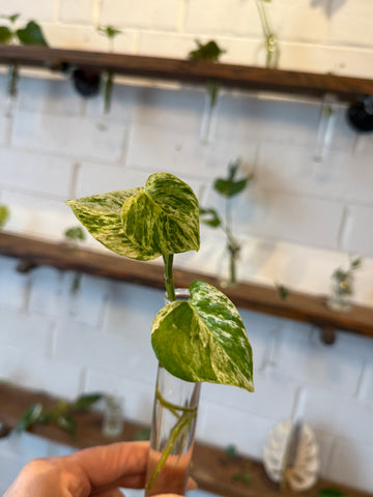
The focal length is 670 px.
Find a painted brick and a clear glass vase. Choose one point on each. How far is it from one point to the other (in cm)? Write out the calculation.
Painted brick: at (286, 216), depth ≈ 132.9 cm
Clear glass vase: at (341, 294), depth ≈ 127.2 cm
Offset across the image ≈ 17.9 cm
Depth offset = 132.9 − 127.2 = 5.7 cm
Distance = √(offset across the image² + depth offset²) = √(17.9² + 5.7²) = 18.8 cm
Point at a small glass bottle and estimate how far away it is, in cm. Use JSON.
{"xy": [113, 417], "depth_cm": 145.4}
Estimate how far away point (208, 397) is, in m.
1.423
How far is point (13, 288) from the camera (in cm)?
154.2
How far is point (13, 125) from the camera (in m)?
1.476
